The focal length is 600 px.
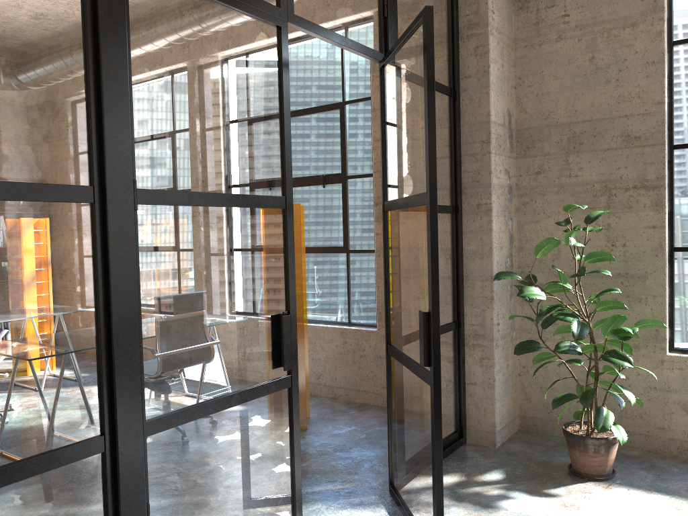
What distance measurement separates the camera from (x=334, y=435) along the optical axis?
419 cm

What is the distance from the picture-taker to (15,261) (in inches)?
63.2

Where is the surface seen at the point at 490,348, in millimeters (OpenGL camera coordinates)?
(944, -583, -3847)

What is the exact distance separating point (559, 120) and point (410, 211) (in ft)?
5.96

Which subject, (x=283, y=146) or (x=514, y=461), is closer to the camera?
(x=283, y=146)

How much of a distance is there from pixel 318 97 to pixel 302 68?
33cm

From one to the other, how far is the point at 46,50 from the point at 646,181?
3361 millimetres

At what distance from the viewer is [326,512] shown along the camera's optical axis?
119 inches

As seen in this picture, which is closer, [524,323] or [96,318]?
[96,318]

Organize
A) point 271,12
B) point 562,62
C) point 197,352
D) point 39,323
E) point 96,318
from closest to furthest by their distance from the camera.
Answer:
point 39,323 → point 96,318 → point 197,352 → point 271,12 → point 562,62

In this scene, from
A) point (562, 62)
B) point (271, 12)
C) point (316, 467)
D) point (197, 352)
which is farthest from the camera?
point (562, 62)

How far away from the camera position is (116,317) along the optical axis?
5.97ft

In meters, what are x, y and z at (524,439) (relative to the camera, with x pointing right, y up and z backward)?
(1.21, -1.22, -4.00)

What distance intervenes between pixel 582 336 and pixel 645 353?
2.52ft

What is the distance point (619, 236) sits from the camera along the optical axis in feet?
12.4

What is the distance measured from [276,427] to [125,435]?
0.76 meters

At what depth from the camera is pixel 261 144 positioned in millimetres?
2393

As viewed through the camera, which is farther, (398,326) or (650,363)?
(650,363)

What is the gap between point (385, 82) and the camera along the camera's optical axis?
306cm

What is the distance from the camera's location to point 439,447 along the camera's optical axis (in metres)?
2.44

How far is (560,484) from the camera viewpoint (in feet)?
10.8

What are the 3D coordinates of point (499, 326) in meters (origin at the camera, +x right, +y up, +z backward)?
(1.02, -0.45, -3.90)

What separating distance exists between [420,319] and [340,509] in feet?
4.00
